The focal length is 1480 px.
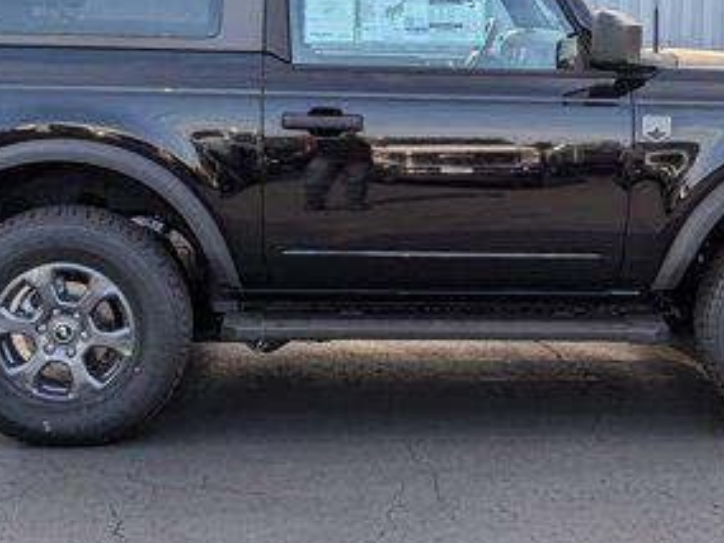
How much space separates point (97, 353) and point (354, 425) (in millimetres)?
1020

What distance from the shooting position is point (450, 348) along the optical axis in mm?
6781

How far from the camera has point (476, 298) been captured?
542 cm

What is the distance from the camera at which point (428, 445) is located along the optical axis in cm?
539

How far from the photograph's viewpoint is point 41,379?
5300 millimetres

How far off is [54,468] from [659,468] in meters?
2.07

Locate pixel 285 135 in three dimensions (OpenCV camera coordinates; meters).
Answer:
(-0.27, -0.48, 5.18)

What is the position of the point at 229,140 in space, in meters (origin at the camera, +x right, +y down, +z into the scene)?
(-0.46, -0.46, 5.18)

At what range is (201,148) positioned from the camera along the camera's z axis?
5177mm

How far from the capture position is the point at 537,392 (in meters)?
6.06

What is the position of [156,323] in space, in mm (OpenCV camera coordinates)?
(-720, 180, 5213)

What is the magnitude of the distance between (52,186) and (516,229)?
171 cm

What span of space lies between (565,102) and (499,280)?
0.68 metres

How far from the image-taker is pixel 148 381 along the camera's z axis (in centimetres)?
524

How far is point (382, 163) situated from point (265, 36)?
624 millimetres

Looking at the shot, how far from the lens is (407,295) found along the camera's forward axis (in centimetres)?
541

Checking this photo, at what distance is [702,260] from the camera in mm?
5569

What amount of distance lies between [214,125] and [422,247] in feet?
2.80
